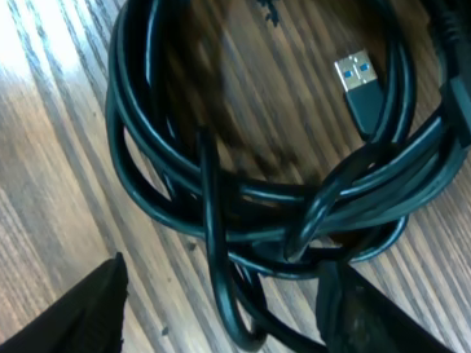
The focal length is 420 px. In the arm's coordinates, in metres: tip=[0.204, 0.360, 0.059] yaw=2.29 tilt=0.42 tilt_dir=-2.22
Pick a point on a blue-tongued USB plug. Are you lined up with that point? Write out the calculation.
Blue-tongued USB plug: pixel (361, 76)
Spot straight below the gripper: (239, 228)
Offset right in the picture: about 0.044 m
Offset up in the picture: about 0.053 m
Picture right, in the arm's axes = (cos(yaw), sin(yaw)) = (cos(2.29), sin(2.29)) = (-0.659, 0.752)
Picture up, in the arm's axes = (-sin(yaw), cos(yaw)) = (-0.752, -0.659)
Move = offset right * picture right + offset up * picture up = 0.044 * (-0.659, 0.752) + 0.053 * (-0.752, -0.659) = (-0.069, -0.002) m
Target = tip + move = (0.204, 0.360) + (-0.069, -0.002) = (0.135, 0.358) m
Length of the move = sqrt((-0.069)^2 + (-0.002)^2) = 0.069 m
Lined up (within 0.02 m)? 0.069 >= 0.02, so no
